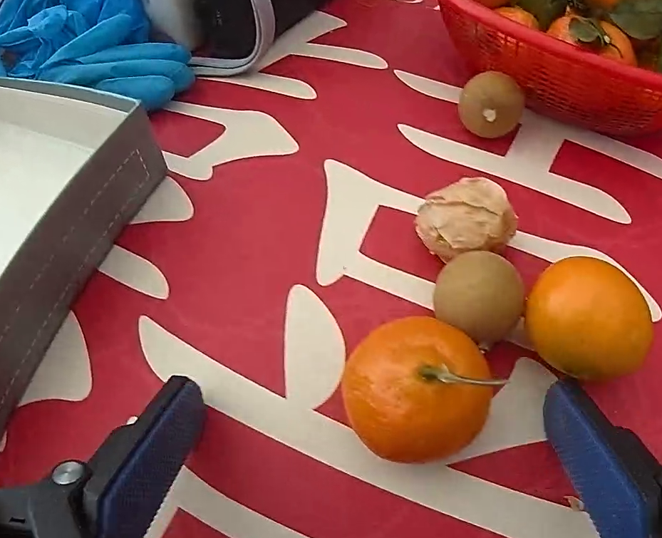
Prompt: Less than 36 centimetres from the camera: is that where point x=40, y=192 is?
(A) Yes
(B) No
Response: A

Prompt: Report the depth value at point x=650, y=253.
(A) 13.1 centimetres
(B) 3.6 centimetres
(C) 5.6 centimetres
(D) 8.6 centimetres
Response: A

Prompt: what depth is point x=166, y=275 at
(A) 14.1 centimetres
(B) 21.1 centimetres
Response: A

Prompt: How far from point x=40, y=192 is point x=207, y=28?
(A) 11.2 centimetres
(B) 7.9 centimetres
(C) 5.6 centimetres
Response: A

Prompt: From the camera, how far is point x=234, y=404?
(A) 5.7 centimetres
(B) 11.7 centimetres
(C) 2.8 centimetres
Response: B

Prompt: Who is nearer to the camera, point x=207, y=28 or point x=479, y=526?
(A) point x=207, y=28
(B) point x=479, y=526
Response: B

Prompt: In this image, is point x=298, y=38 over 30 centimetres away from the camera?
(A) Yes
(B) No
Response: B

Prompt: Give me the direct distance from point x=166, y=275 to point x=650, y=253.
(A) 64.8 centimetres
(B) 125.0 centimetres
(C) 33.6 centimetres
(D) 17.4 centimetres
Response: D

